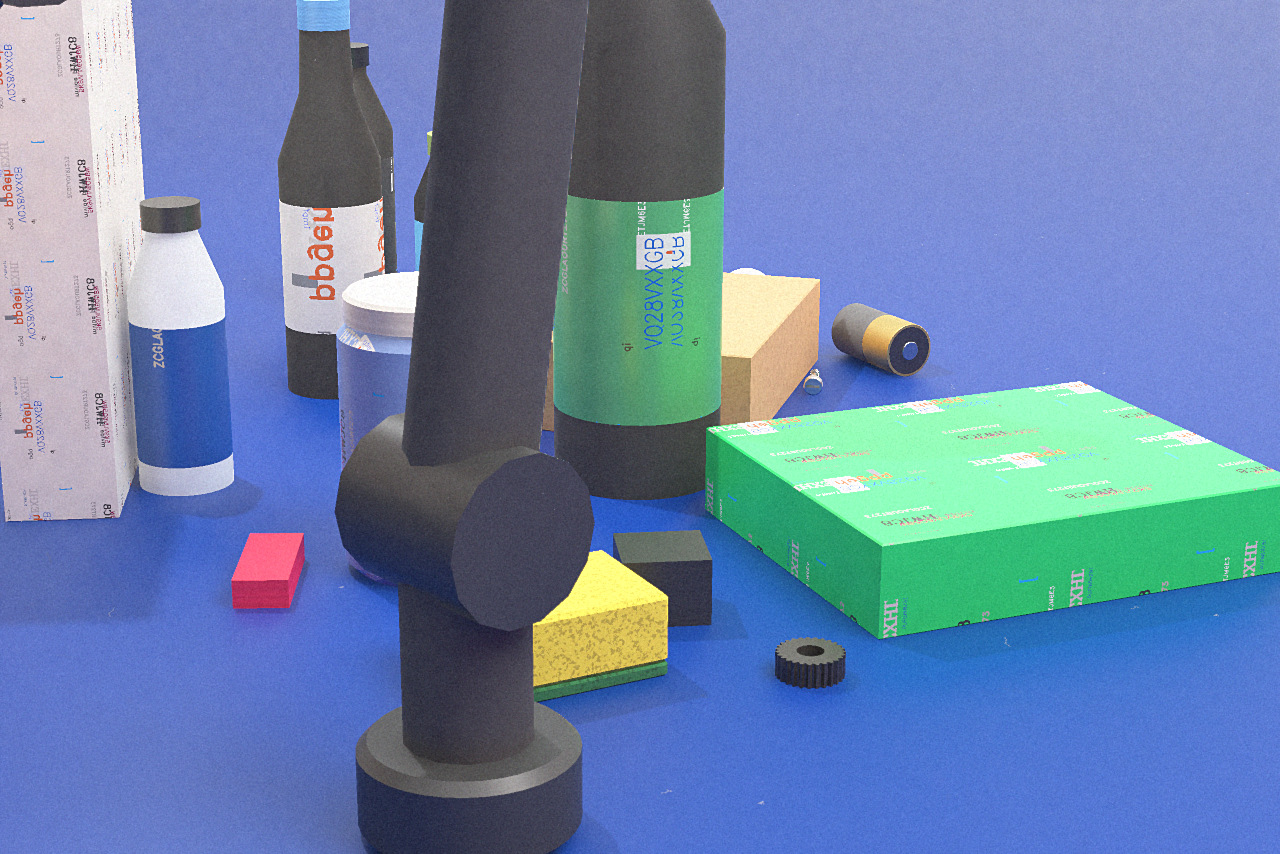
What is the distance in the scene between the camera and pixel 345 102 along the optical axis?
1.244 m

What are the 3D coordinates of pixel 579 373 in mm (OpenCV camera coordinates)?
(-31, -27, 1100)

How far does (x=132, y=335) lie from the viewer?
1098 millimetres

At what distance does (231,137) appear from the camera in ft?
7.034

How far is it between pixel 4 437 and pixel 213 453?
0.107 m

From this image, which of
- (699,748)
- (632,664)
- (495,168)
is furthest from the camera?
(632,664)

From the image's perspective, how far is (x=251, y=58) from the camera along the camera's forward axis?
2694 millimetres

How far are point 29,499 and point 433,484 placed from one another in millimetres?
432

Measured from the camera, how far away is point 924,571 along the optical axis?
933mm

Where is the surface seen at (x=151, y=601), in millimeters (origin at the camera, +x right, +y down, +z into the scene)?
(-220, 79, 975)

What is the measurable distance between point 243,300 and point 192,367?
0.421 m

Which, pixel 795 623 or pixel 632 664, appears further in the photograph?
pixel 795 623

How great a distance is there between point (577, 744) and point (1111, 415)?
17.52 inches

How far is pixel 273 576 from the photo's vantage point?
3.175ft

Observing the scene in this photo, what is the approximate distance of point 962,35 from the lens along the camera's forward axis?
2.934 metres

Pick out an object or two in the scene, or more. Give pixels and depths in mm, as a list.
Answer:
- gear (810, 662): 885 mm

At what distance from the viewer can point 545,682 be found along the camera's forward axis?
87.0cm

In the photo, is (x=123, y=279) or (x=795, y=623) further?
(x=123, y=279)
